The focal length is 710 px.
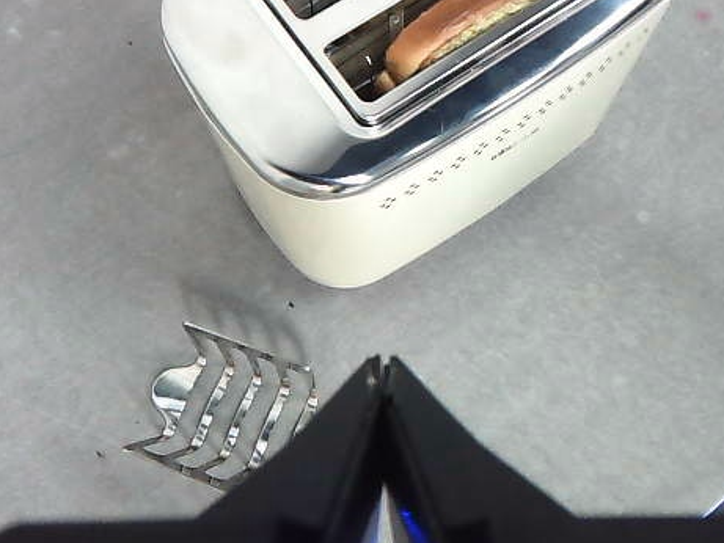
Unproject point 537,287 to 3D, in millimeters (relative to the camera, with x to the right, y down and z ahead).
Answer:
(116, 11, 469)

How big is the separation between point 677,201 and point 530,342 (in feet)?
0.473

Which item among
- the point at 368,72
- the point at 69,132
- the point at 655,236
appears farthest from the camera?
the point at 69,132

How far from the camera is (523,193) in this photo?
0.487m

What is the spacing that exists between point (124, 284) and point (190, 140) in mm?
112

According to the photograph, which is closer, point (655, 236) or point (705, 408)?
point (705, 408)

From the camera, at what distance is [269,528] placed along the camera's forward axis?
5.8cm

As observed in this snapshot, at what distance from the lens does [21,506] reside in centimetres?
44.2

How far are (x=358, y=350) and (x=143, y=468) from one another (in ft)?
0.486

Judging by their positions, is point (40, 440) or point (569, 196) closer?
point (40, 440)

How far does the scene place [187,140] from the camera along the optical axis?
0.509 meters

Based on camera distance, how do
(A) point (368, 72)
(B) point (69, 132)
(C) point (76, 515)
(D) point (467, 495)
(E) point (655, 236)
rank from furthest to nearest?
(B) point (69, 132) > (E) point (655, 236) > (C) point (76, 515) > (A) point (368, 72) > (D) point (467, 495)

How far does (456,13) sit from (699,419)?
297mm

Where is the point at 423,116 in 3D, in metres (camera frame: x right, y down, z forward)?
(0.026, -0.067, 0.305)

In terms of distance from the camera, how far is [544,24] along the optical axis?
0.315 meters

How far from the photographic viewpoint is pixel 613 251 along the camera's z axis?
47.3cm

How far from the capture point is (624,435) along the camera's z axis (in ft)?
1.448

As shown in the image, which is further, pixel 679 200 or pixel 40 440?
pixel 679 200

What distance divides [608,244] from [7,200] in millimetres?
413

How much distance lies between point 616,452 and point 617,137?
215mm

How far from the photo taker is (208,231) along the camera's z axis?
1.604 feet

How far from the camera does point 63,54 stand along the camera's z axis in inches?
21.01

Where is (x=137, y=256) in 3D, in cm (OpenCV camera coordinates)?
(-15.1, -1.0, 48.5)
